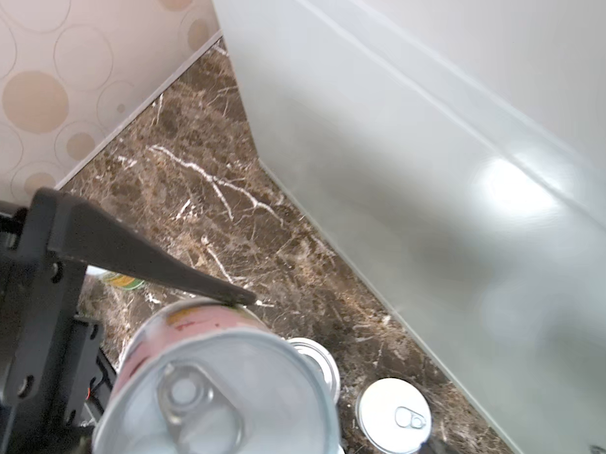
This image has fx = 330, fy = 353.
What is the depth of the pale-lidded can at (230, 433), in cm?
10.0
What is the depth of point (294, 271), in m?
0.50
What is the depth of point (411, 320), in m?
0.41
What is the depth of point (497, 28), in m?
0.13
